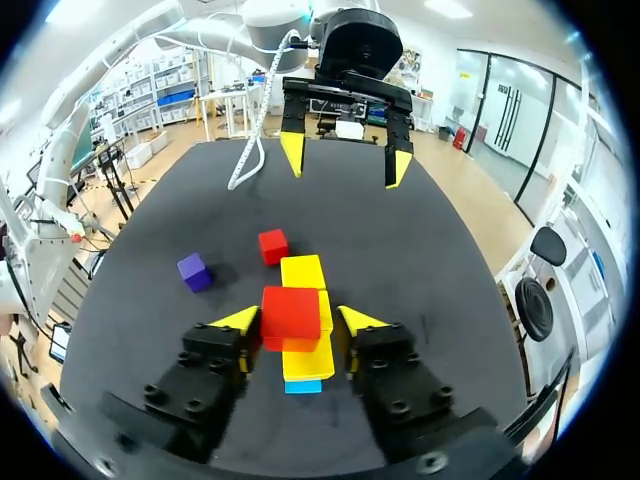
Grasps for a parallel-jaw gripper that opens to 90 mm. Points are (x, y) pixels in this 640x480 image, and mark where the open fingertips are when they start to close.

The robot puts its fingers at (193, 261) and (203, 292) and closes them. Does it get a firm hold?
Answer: Yes

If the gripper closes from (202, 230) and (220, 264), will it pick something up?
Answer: No

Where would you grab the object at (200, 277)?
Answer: [[180, 286], [214, 265]]

